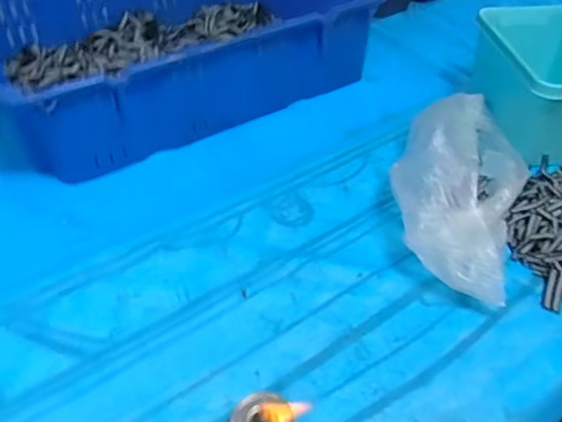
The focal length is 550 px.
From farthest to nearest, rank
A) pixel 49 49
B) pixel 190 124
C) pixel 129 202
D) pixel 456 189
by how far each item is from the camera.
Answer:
pixel 49 49 > pixel 190 124 > pixel 129 202 > pixel 456 189

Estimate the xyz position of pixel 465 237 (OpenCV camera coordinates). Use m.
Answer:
(0.218, 0.031, 0.637)

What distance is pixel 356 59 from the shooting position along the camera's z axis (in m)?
1.012

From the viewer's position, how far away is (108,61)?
3.453 feet

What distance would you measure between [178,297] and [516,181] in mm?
486

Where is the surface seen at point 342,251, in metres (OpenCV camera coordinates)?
(0.084, 0.055, 0.737)

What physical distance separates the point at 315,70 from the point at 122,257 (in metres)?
0.466

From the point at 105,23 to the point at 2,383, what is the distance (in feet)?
2.444

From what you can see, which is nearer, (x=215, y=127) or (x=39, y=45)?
(x=215, y=127)

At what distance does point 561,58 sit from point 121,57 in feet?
2.602

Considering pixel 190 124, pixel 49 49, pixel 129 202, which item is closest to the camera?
pixel 129 202

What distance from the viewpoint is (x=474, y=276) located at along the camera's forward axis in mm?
633

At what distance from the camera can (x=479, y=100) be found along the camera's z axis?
846 mm

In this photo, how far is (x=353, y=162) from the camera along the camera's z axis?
86.9 cm

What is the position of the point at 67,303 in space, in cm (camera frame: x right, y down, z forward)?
(-25.7, 11.3, 67.7)

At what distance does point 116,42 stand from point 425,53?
601 millimetres

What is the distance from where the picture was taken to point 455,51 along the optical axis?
1036mm

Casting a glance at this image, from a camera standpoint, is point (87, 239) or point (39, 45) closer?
point (87, 239)

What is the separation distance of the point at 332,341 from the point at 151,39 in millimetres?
737

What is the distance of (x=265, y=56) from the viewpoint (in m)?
0.889

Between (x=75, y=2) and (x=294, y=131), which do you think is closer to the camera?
(x=294, y=131)

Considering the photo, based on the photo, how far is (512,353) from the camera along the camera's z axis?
2.021 feet

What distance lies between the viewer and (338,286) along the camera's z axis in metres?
0.694
